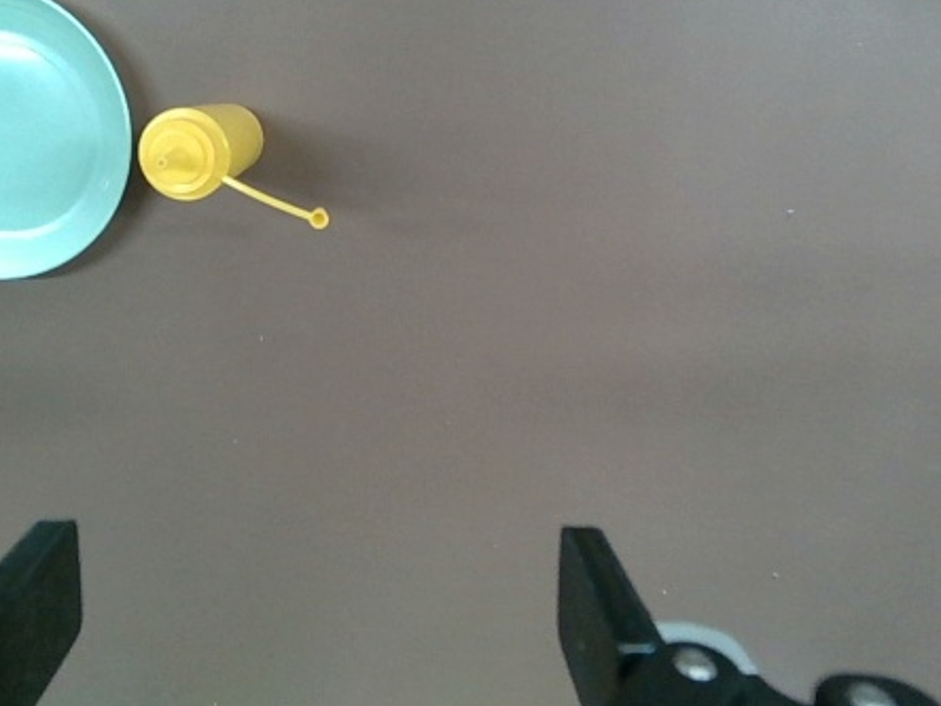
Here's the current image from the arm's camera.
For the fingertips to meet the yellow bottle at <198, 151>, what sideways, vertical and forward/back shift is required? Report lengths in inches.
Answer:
Left: 3.1 inches, up: 3.0 inches, forward: 10.2 inches.
